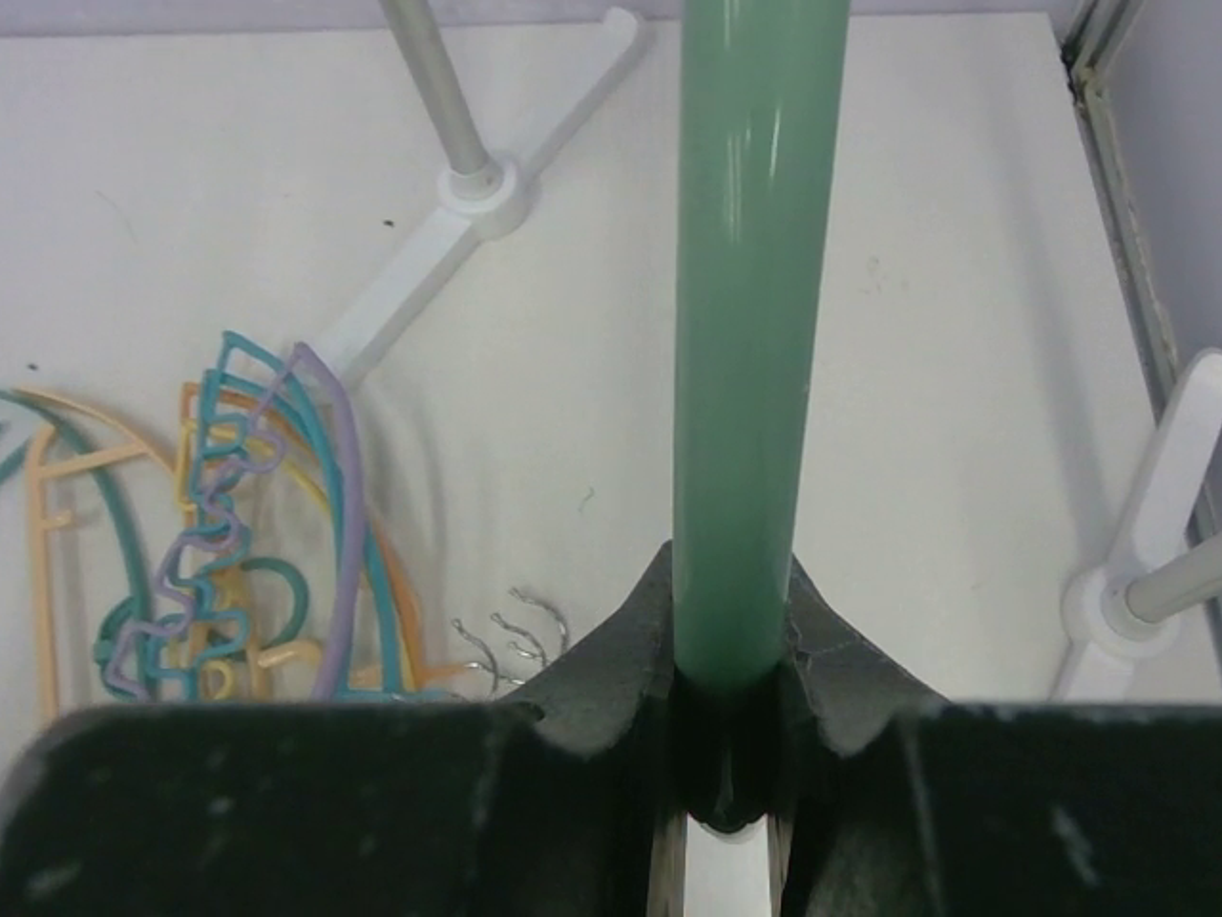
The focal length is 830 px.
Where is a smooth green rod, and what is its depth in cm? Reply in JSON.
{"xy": [764, 46], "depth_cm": 6.4}
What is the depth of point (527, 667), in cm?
46.5
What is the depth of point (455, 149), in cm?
51.3
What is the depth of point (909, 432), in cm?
52.3
